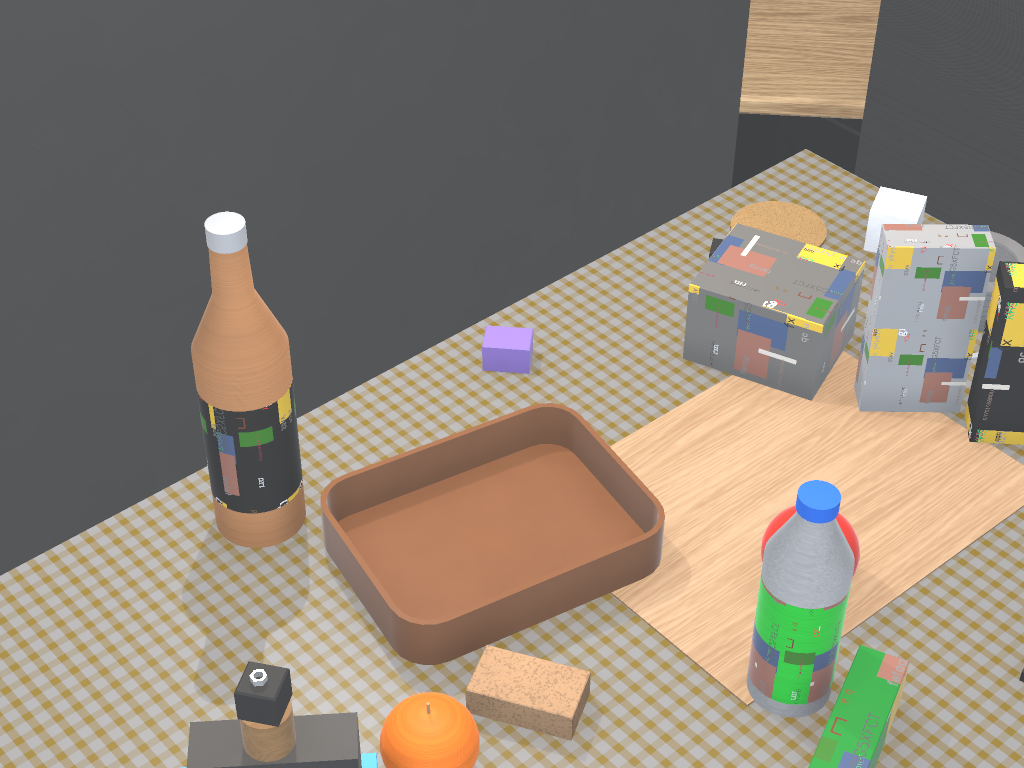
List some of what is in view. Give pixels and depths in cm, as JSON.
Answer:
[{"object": "tray", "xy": [490, 531], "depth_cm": 145.2}, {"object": "bottle", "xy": [246, 399], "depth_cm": 134.0}]

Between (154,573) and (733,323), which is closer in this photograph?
(154,573)

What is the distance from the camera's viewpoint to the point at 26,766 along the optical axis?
127.0 cm

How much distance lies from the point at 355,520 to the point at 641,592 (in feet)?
0.819

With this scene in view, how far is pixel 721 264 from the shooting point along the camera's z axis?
5.252 ft

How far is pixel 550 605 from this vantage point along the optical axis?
4.499ft

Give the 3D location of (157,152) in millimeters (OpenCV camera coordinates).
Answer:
(-298, -194, 1454)

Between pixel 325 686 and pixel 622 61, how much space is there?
78.8 cm

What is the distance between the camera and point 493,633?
135.5 centimetres

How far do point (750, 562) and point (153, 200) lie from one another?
0.589m

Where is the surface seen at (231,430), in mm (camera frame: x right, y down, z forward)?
(-220, 37, 1360)

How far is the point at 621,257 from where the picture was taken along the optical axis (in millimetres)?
1763

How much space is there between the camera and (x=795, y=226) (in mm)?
1800

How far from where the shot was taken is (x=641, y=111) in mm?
1873

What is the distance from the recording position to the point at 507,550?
4.708 feet

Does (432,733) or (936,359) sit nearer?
(432,733)

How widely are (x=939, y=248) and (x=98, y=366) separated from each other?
0.734 m
